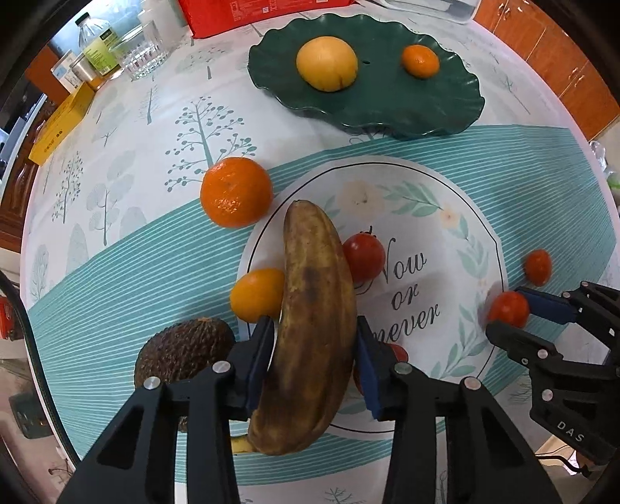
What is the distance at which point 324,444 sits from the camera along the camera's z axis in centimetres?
12.9

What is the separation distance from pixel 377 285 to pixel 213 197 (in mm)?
114

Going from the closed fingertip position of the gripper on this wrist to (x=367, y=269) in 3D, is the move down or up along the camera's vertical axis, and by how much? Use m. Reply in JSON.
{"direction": "up", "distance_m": 0.031}

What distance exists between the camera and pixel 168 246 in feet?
0.525

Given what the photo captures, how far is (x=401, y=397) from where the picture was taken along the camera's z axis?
0.065 metres

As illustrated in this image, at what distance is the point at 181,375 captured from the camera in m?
0.091

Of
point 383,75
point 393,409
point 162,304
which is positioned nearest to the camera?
point 393,409

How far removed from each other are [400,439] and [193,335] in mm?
102

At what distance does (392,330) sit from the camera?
14.2cm

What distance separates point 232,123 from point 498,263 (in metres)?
0.253

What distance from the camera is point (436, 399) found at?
6.2 cm

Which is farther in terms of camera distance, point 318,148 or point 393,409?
point 318,148

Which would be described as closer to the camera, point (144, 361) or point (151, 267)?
point (144, 361)

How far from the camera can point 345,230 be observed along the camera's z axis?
15.5 cm

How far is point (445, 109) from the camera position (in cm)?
16.0

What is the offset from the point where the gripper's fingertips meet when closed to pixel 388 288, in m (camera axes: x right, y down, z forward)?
(0.052, -0.018, 0.016)

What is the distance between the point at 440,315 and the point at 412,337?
26mm

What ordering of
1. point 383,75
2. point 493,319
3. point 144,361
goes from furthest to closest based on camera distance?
point 383,75 → point 493,319 → point 144,361

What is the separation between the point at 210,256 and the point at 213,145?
0.099 m

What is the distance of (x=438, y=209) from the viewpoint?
15.4 centimetres

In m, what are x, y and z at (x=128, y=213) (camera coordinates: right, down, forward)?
(-0.163, -0.045, 0.168)

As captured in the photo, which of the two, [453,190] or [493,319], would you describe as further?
[453,190]

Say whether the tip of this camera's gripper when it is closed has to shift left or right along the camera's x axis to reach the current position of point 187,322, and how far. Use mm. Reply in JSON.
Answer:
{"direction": "left", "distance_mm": 66}

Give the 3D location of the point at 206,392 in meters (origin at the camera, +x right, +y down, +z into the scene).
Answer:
(-0.032, 0.040, 0.062)

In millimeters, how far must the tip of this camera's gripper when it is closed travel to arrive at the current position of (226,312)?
57

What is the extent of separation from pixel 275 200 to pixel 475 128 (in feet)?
0.694

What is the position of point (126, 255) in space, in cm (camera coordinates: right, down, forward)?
(-15.6, -0.6, 16.1)
